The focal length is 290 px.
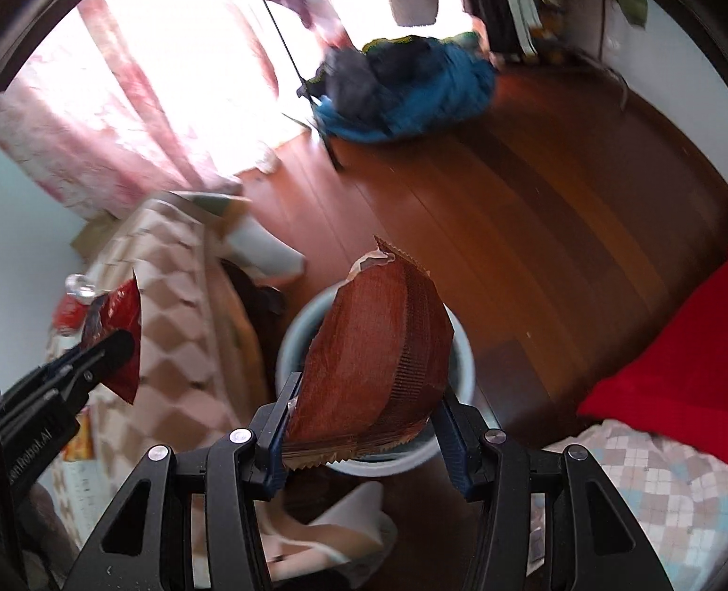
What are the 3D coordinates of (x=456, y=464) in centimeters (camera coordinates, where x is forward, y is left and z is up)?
(7.5, -2.9, -5.2)

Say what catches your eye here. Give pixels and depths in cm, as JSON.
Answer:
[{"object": "pale bin", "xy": [457, 362], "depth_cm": 32.2}, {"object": "brown wrapper", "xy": [374, 357], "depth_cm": 8.8}]

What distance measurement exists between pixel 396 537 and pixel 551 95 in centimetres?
152.7

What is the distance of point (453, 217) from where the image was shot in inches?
27.25

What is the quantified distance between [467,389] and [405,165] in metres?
0.711

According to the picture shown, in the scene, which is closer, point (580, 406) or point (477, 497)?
point (477, 497)

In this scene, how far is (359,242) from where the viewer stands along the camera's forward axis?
74.1cm

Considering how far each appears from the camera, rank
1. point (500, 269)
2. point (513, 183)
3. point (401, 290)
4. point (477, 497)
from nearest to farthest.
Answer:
point (477, 497) → point (401, 290) → point (500, 269) → point (513, 183)

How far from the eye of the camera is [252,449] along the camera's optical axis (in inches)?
2.89

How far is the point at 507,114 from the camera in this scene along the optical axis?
0.793 meters

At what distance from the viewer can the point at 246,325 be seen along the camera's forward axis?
46.3 cm

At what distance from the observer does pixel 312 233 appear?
0.800 m

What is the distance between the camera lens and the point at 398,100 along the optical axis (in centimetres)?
68.2

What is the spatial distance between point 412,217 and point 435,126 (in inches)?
13.08

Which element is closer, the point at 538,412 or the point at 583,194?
the point at 538,412

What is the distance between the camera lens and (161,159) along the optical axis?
71.9 cm

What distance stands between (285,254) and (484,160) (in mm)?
626

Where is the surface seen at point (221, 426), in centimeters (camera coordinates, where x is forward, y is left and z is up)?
(27.0, 15.8, -14.4)
